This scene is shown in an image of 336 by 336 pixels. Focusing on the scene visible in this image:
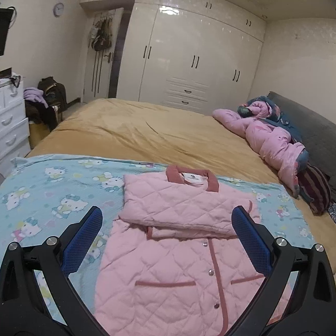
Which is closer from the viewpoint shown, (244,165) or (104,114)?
(244,165)

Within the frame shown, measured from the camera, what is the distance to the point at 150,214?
432 millimetres

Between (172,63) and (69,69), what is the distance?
185.2cm

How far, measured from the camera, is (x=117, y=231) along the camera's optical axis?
0.393 m

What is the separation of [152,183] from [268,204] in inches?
23.00

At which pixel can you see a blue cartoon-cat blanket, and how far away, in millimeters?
[44, 196], 422 millimeters

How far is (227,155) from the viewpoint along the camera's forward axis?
101.8cm

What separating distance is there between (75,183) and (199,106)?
8.494 ft

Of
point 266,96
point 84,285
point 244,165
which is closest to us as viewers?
point 84,285

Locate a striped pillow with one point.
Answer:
(315, 188)

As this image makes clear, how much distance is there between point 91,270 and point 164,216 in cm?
24.9

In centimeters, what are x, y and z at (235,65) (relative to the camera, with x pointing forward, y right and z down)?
(218.9, 119.0, -179.9)

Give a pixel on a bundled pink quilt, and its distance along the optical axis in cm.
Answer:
[266,139], 105.8 cm

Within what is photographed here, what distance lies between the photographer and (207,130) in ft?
4.406

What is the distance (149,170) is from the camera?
677mm

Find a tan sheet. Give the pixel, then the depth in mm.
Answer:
(153, 134), 1011 mm

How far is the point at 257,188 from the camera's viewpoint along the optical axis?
0.760 meters

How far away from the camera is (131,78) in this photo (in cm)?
224.6

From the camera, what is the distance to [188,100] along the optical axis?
2571 millimetres

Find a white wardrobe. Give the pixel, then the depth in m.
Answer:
(192, 64), 2.188 m

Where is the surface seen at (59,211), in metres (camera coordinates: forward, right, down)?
(0.405, -0.344, 0.140)

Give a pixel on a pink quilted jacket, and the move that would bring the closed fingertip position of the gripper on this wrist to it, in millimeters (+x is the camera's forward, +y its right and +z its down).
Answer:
(179,258), offset (238, 33, 206)

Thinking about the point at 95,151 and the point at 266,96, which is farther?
the point at 266,96
